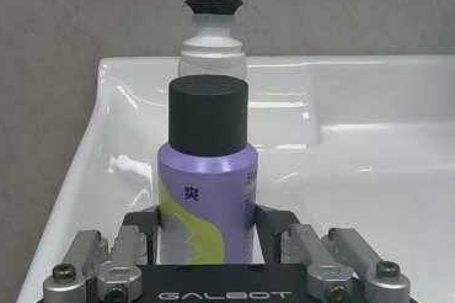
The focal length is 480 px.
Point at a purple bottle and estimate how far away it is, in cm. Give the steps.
Location: (208, 163)
Edge pixels: (159, 169), (256, 169)
Span in pixels = 256 - 159 = 97 px
True span ≈ 4.2 cm
Depth = focal length × true span / span in pixels = 480 × 4.2 / 97 = 20.8 cm
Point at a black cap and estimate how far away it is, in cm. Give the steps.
Location: (208, 105)
Edge pixels: (169, 115), (246, 115)
Span in pixels = 246 - 169 = 77 px
True span ≈ 3.3 cm
Depth = focal length × true span / span in pixels = 480 × 3.3 / 77 = 20.6 cm
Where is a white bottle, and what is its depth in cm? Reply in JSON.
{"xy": [210, 52], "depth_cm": 29.2}
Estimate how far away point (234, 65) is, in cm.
29.6
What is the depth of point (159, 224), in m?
0.219
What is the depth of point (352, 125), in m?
0.497
